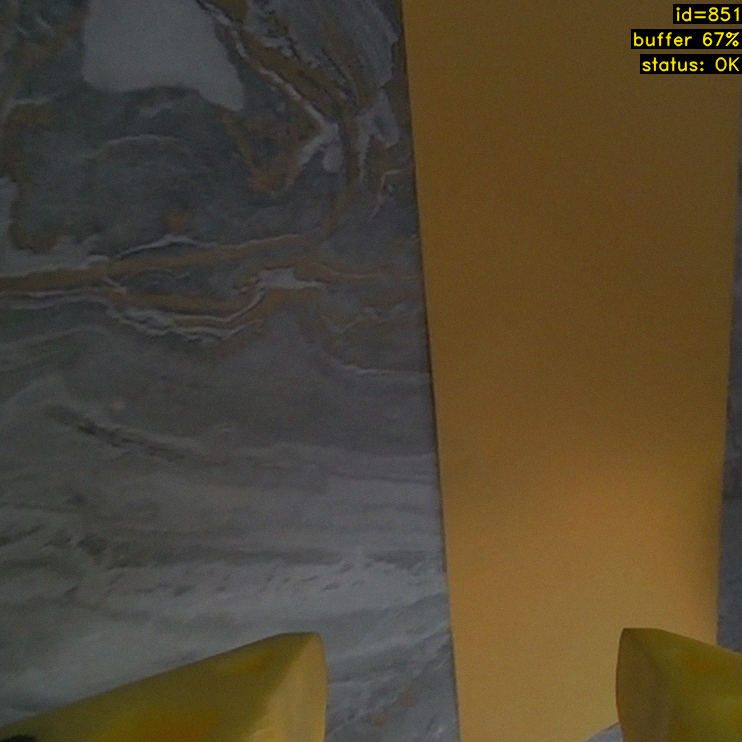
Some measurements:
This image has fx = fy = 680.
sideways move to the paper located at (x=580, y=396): 2.7 cm right.
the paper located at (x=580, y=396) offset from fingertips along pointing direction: 8.0 cm.
